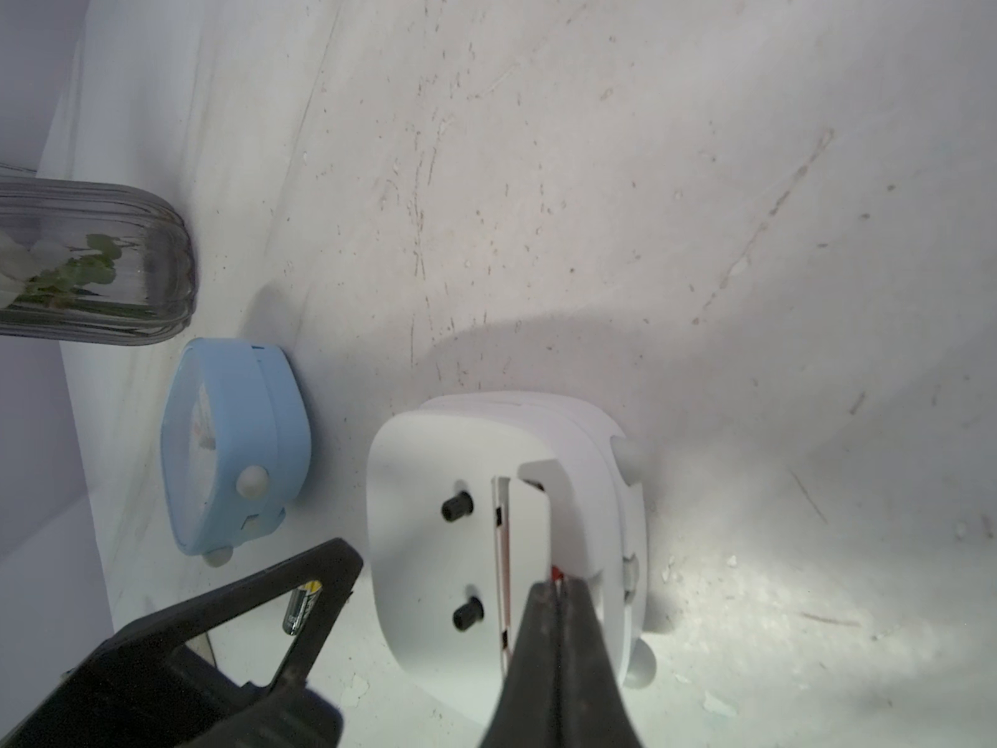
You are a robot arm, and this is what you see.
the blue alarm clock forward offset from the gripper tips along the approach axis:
10 centimetres.
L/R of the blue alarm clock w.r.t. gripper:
Left.
